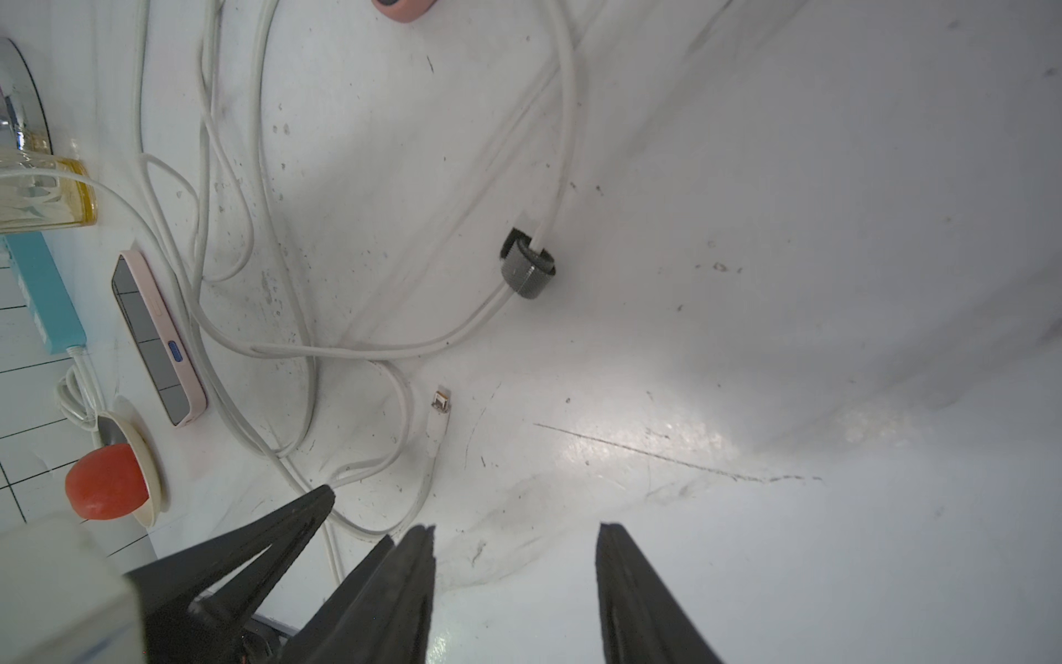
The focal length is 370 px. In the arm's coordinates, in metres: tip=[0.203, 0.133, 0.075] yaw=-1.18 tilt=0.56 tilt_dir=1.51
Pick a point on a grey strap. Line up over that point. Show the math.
Grey strap: pixel (526, 266)
Spot straight below the gripper: (596, 433)
Gap right in the image ≈ -0.023 m
Gap up in the image ≈ 0.062 m
Image right, in the arm's axes = (cos(yaw), sin(yaw)) = (cos(-1.18), sin(-1.18)) = (0.381, -0.925)
Image up, in the arm's axes = (-sin(yaw), cos(yaw)) = (0.925, 0.381)
Move = gap right · image right + gap up · image up = -0.023 · (0.381, -0.925) + 0.062 · (0.925, 0.381) = (0.049, 0.045) m
Target = tip + move = (0.203, 0.133) + (0.049, 0.045) = (0.252, 0.178) m
Distance to move = √(0.049² + 0.045²) = 0.067 m
Lined up before the move (within 0.02 m)? 0.067 ≥ 0.02, so no
